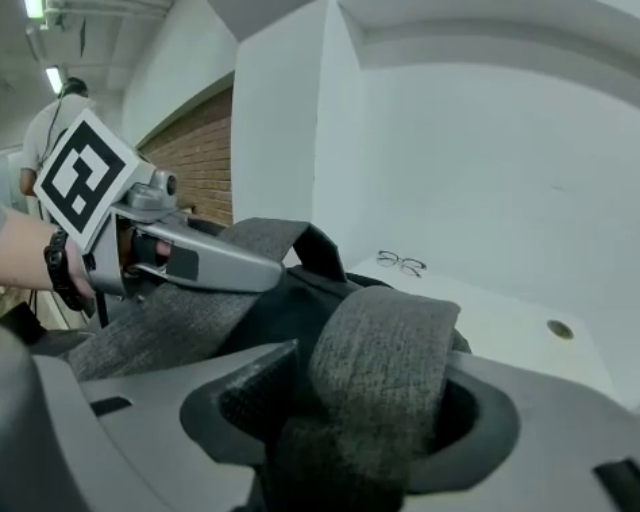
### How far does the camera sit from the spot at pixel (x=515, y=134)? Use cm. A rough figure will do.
31

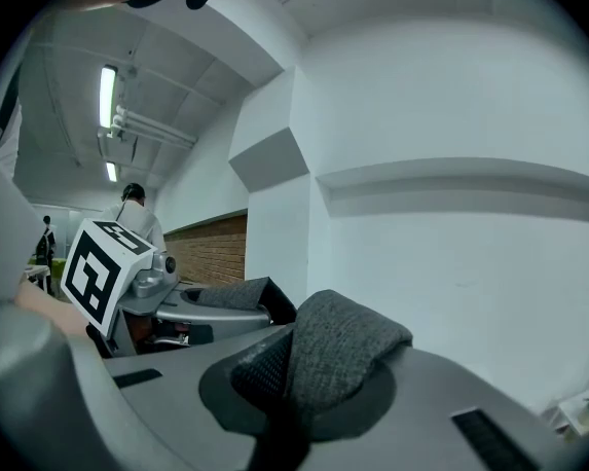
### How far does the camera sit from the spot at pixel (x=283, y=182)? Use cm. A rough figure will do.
73

